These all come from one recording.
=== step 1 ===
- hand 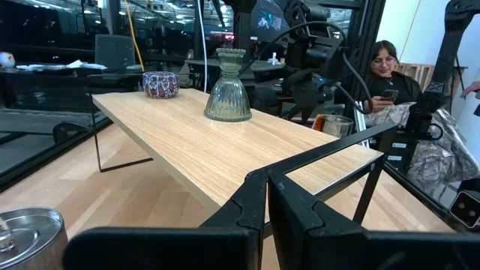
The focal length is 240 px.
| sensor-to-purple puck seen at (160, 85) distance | 0.41m |
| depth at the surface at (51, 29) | 3.17m |
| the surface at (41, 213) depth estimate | 0.21m |
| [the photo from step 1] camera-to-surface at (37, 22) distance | 3.12m |
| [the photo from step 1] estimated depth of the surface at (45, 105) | 3.28m |
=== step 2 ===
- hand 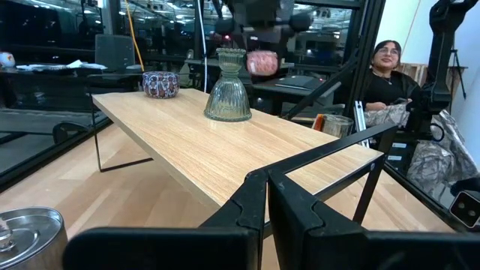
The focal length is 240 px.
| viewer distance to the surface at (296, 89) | 1.14m |
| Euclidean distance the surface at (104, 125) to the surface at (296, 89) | 0.81m |
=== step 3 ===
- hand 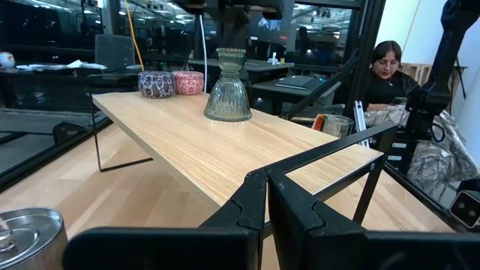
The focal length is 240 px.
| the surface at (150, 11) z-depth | 3.29m |
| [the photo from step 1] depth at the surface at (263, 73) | 1.25m |
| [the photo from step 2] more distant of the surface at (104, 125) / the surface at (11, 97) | the surface at (11, 97) |
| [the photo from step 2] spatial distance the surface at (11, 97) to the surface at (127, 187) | 4.06m |
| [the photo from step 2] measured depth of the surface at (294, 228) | 0.07m |
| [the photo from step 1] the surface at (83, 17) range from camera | 3.21m |
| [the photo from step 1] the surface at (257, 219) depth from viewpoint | 0.06m |
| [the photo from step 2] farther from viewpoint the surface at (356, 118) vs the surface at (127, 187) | the surface at (356, 118) |
